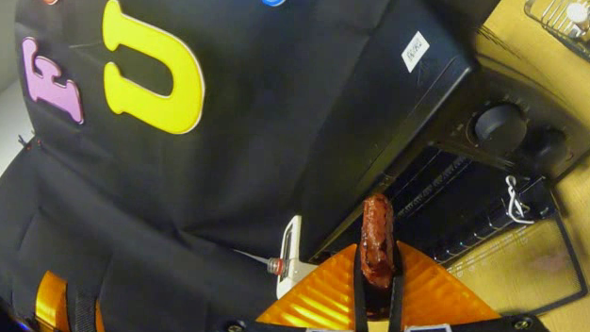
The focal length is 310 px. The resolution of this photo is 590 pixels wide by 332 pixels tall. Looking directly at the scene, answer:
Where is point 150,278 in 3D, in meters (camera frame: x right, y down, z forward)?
(-0.609, 0.528, 1.041)

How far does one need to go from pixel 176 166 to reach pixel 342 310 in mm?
751

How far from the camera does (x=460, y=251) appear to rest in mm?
299

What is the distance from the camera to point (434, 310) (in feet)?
0.268

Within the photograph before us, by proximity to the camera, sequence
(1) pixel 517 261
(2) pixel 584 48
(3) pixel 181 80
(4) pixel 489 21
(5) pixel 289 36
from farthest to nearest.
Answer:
(3) pixel 181 80
(5) pixel 289 36
(4) pixel 489 21
(1) pixel 517 261
(2) pixel 584 48

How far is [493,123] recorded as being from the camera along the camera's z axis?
0.527 feet

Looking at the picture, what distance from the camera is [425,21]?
208 millimetres

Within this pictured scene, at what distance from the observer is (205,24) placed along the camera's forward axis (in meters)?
0.488

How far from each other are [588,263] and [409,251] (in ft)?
0.687

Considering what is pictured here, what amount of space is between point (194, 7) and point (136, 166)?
1.766 feet

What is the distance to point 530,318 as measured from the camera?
2.23 inches

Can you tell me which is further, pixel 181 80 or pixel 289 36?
pixel 181 80

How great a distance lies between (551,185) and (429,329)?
27.1 cm

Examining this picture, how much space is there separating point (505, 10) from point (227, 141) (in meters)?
0.637

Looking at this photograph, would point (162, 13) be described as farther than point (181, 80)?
No

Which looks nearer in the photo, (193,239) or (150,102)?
(150,102)

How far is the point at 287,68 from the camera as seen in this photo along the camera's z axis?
20.94 inches

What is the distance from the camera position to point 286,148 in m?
0.676

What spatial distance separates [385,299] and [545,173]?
0.206 m

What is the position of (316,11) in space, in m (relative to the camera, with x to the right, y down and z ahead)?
(0.023, -0.284, 0.435)

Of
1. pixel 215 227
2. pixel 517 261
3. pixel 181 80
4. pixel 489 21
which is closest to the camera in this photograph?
pixel 517 261

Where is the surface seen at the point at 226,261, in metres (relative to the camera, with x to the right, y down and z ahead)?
(-0.235, 0.353, 0.924)

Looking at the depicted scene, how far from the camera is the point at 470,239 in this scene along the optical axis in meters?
0.278
